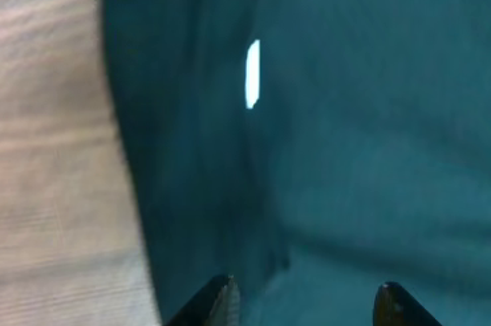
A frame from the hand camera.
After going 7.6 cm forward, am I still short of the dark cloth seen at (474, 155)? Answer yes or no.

yes

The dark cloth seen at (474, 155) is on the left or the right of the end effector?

right

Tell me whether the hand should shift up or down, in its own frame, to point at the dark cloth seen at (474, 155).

down

